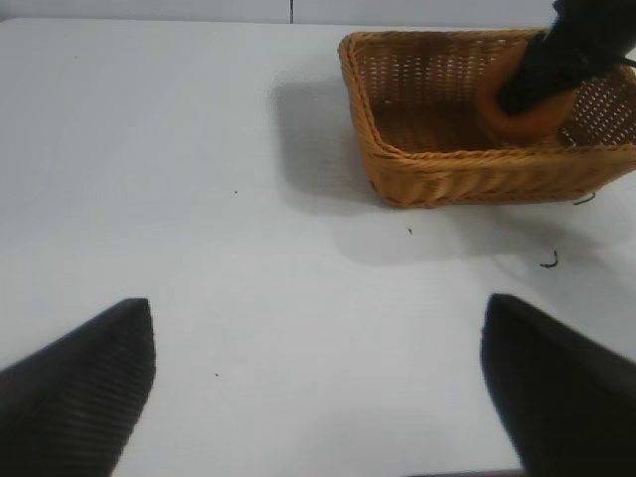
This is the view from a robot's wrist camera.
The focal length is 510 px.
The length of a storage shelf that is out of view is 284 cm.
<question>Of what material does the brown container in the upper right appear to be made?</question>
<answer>It appears to be made of wicker.</answer>
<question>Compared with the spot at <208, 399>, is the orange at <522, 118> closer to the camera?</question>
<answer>No.</answer>
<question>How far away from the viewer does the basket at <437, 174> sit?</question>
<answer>407 mm.</answer>
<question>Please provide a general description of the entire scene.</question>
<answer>A brown container stands on a large pale surface in the upper right of the view, with a rounded orange object inside it and a dark object reaching in from the right. Two blurred dark shapes, apparently the fingers of the gripper, enter from the lower left and lower right. The middle of the surface is largely empty.</answer>
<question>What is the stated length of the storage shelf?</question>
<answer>284 cm</answer>
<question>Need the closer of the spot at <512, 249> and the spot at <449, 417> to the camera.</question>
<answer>The spot at <449, 417>.</answer>
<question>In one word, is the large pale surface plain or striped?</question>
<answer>Plain</answer>
